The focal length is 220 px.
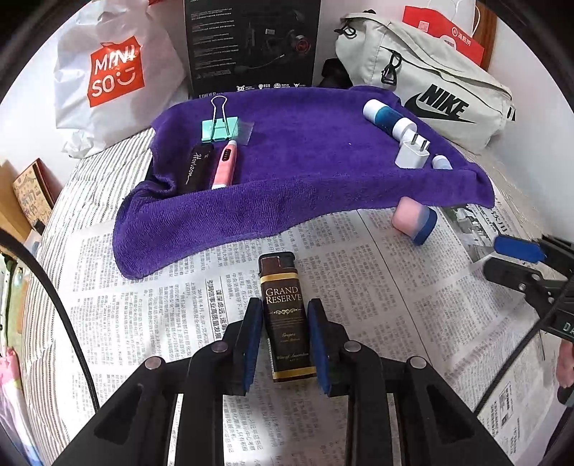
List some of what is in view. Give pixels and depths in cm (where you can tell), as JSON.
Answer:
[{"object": "purple towel", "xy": [305, 172]}, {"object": "newspaper", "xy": [377, 287], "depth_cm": 13.6}, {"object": "Grand Reserve lighter", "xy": [285, 315], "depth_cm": 11.3}, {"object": "pink-and-blue eraser", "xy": [414, 220], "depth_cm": 14.7}]

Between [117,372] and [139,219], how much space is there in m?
0.10

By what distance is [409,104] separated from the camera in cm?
26.4

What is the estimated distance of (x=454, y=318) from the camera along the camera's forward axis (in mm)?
120

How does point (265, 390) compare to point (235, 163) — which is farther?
point (235, 163)

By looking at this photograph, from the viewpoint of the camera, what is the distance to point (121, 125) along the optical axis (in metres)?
0.22

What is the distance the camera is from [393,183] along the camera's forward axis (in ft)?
0.49

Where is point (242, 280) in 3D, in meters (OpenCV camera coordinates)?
(-0.026, 0.020, 0.137)

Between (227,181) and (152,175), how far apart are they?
6.4cm

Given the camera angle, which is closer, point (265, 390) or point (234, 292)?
point (265, 390)

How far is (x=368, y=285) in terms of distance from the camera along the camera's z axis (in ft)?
0.45

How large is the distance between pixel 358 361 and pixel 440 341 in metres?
0.10

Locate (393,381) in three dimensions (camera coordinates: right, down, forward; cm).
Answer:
(4.0, 4.8, 6.1)

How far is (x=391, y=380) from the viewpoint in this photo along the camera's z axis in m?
0.06

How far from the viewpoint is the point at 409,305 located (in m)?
0.13

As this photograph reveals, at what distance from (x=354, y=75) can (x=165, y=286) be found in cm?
44.0

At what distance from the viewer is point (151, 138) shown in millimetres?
244

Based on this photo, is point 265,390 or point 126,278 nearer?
point 265,390
